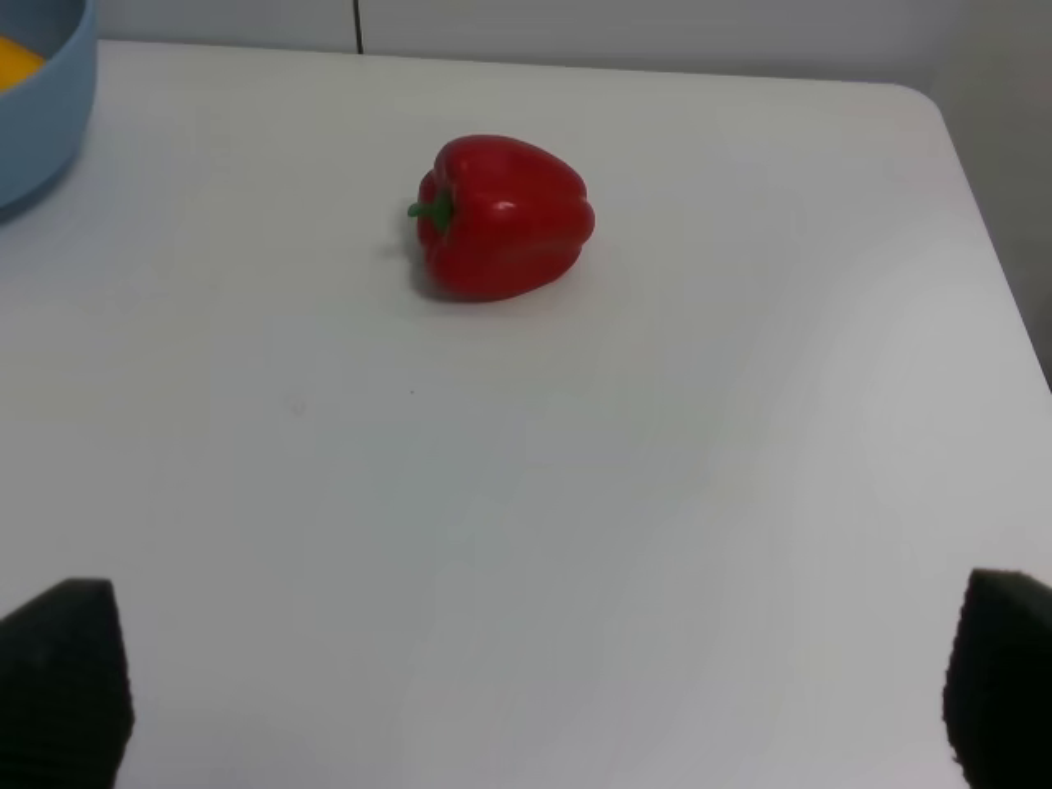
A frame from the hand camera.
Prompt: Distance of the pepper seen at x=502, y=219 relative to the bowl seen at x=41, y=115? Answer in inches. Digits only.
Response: 9.3

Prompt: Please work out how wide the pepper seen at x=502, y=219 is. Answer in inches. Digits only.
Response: 3.7

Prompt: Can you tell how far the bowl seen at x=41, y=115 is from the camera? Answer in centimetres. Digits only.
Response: 49.8

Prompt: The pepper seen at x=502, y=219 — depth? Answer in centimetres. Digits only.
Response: 48.8

